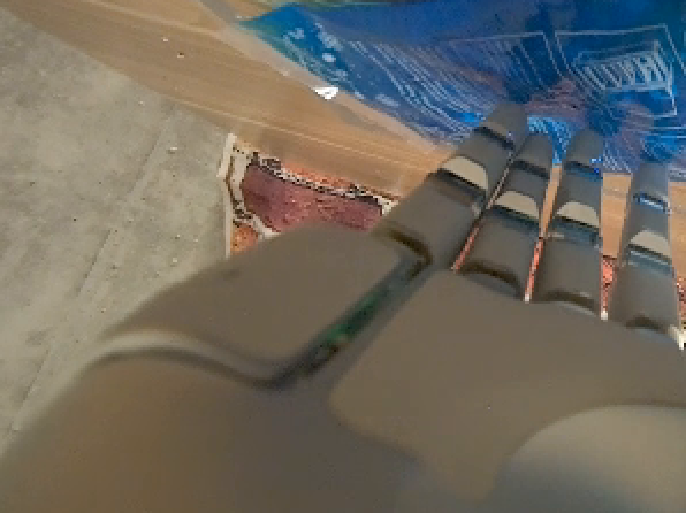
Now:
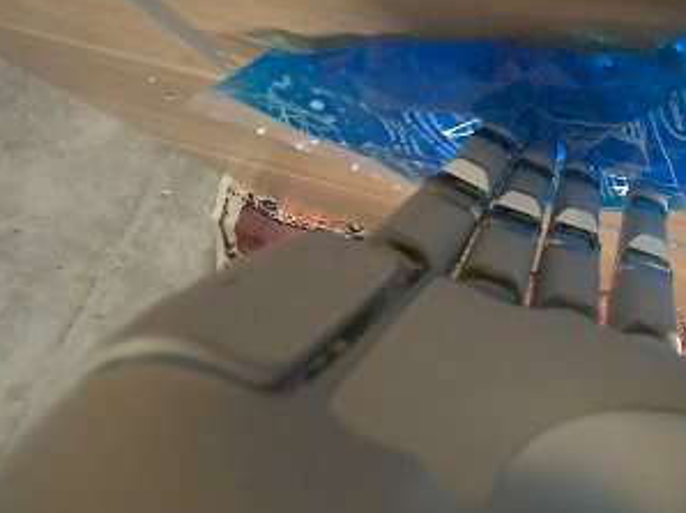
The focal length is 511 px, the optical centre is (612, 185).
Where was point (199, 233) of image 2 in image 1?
[206, 189]
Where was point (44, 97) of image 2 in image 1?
[53, 52]
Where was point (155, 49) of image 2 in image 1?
[170, 10]
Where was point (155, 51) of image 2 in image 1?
[170, 12]
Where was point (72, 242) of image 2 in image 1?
[85, 196]
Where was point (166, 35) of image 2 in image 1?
out of view
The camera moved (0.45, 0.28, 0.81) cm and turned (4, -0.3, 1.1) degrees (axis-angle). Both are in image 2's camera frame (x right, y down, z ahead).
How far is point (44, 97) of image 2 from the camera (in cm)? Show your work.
Match in image 1: (53, 52)
Lens distortion: small, but non-square pixels can throw off triangulation
Depth ≈ 34.9 cm
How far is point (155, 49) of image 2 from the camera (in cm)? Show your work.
Match in image 1: (170, 10)
Lens distortion: small, but non-square pixels can throw off triangulation
Depth ≈ 22.8 cm
